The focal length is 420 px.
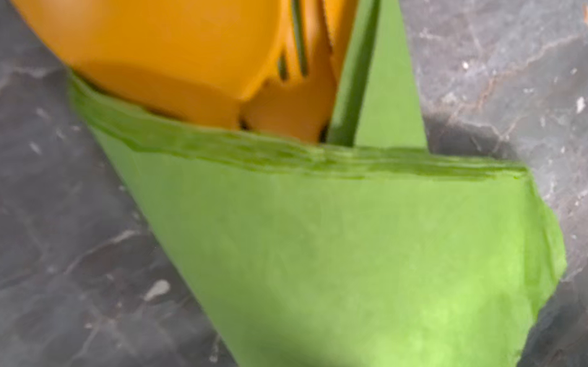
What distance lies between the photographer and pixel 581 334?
0.502ft

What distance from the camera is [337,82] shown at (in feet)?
0.30

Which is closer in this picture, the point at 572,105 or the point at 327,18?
the point at 327,18

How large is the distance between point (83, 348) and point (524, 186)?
0.12 m

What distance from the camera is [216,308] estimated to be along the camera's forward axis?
3.82 inches

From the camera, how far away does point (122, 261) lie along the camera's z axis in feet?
0.31

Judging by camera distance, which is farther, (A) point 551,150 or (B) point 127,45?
(A) point 551,150

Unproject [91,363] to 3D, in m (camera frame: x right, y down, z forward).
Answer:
(-0.044, 0.038, 0.099)

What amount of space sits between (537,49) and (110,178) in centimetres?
11.4

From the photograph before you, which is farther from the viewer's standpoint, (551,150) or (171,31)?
(551,150)

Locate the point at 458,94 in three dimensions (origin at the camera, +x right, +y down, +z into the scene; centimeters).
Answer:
(4.5, -2.3, 10.9)

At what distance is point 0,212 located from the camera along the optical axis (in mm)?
88

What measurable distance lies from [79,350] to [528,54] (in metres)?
0.13

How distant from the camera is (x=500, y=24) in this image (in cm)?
10.8

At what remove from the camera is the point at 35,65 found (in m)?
0.08

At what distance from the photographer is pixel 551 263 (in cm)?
12.9

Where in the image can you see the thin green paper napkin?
(344, 277)

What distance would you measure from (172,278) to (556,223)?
120 mm
